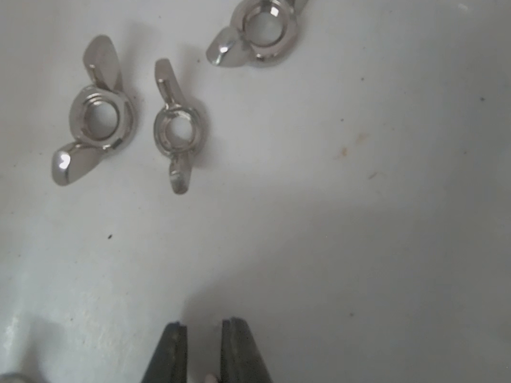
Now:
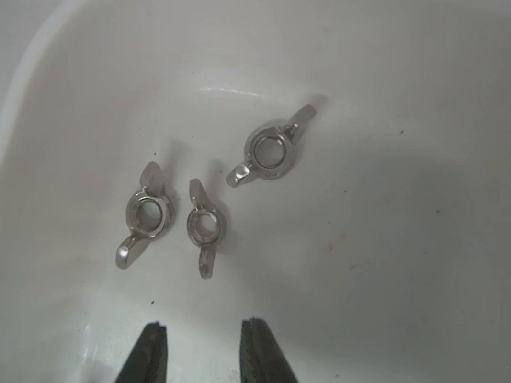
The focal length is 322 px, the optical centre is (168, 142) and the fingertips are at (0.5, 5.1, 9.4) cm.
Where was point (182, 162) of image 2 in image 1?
[145, 51]
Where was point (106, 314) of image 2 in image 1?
[48, 256]
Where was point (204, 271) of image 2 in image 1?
[177, 186]
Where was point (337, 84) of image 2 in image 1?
out of view
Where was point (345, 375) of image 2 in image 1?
[361, 312]
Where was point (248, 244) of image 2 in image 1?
[237, 152]
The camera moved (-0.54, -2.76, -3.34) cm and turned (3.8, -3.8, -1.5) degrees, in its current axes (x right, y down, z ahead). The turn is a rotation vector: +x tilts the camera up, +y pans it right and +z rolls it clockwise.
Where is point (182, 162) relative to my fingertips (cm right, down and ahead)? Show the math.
Match in image 1: (145, 51)
Lens distortion: small
Corrected for the turn = (145, 51) rotated by (-3.8, 3.8, 1.5) degrees = (169, 74)
Shift in y = 74 − 162 = -88 px
Pixels from centre = 74 − 142 = -68 px
Depth = (focal length × move down − pixels from centre × move ahead) / shift = (322 × (-2.76) − (-68) × (-3.34)) / (-88) = (-888.72 − 227.12) / (-88) = -1115.84 / (-88) = 12.7 cm
Right of the camera = (x − centre x) × depth / focal length = (182 − 168) × 12.7 / 322 = 0.6 cm
Down from the camera = (y − centre y) × depth / focal length = (162 − 142) × 12.7 / 322 = 0.8 cm
Offset = (right, down, depth) − fingertips = (0.6, 0.8, 12.7) − (0.5, 5.1, 9.4) = (0.1, -4.3, 3.3) cm
Between the fingers? no
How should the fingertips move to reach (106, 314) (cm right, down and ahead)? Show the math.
Match in image 1: (48, 256)
Lens distortion: small
Corrected for the turn = (48, 256) rotated by (-3.8, 3.8, 1.5) degrees = (66, 275)
Shift in x = 66 − 106 = -40 px
Pixels from centre = 66 − 168 = -102 px
Depth = (focal length × move right − pixels from centre × move ahead) / shift = (322 × (-0.54) − (-102) × (-3.34)) / (-40) = (-173.88 − 340.68) / (-40) = -514.56 / (-40) = 12.9 cm
Right of the camera ≈ -2.5 cm
Down from the camera ≈ 6.4 cm
Offset = (right, down, depth) − fingertips = (-2.5, 6.4, 12.9) − (0.5, 5.1, 9.4) = (-3.0, 1.3, 3.5) cm
Between the fingers? no
